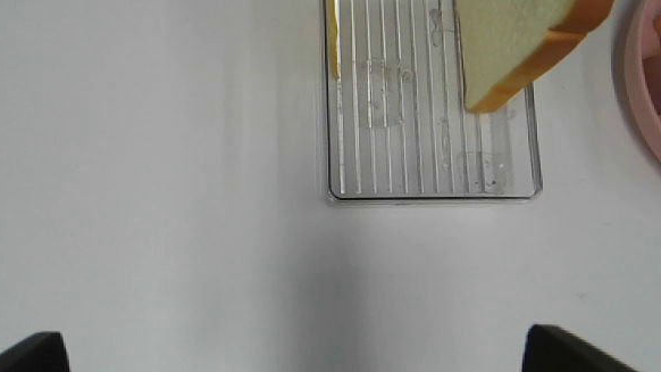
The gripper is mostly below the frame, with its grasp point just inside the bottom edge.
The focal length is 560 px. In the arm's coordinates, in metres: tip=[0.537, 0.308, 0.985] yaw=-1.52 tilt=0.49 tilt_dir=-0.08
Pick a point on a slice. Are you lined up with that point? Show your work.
Slice: pixel (523, 21)
Spot straight below the gripper: (260, 313)
Offset right in the picture ≈ 0.145 m
Offset up in the picture ≈ 0.173 m
Picture right, in the arm's axes = (cos(yaw), sin(yaw)) = (cos(-1.52), sin(-1.52)) = (0.051, -0.999)
Picture up, in the arm's axes = (-sin(yaw), cos(yaw)) = (0.999, 0.051)
Move = offset right × picture right + offset up × picture up = 0.145 × (0.051, -0.999) + 0.173 × (0.999, 0.051) = (0.180, -0.136) m
Target = tip + move = (0.537, 0.308) + (0.180, -0.136) = (0.717, 0.172) m
Distance to move = √(0.180² + (-0.136)²) = 0.226 m
Lined up (within 0.02 m)? 0.226 ≥ 0.02, so no
